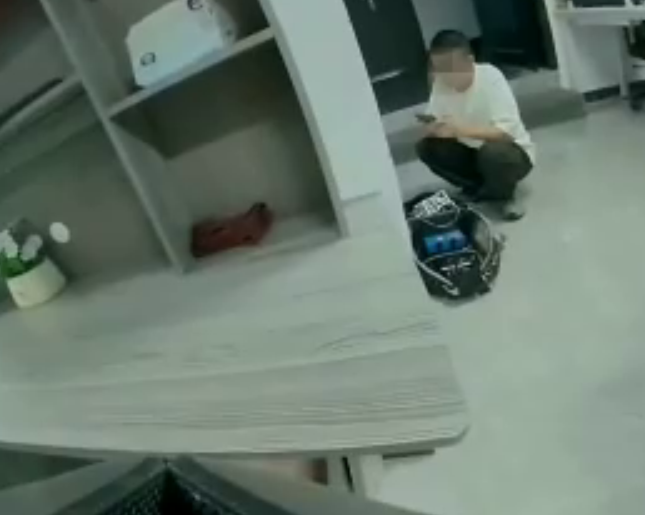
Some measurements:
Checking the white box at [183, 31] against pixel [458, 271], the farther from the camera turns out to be pixel [458, 271].
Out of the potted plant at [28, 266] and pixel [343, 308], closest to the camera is pixel [343, 308].
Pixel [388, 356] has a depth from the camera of 324 millimeters.
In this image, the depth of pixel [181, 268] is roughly 550 millimeters.
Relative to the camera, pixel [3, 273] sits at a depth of 558 millimeters.
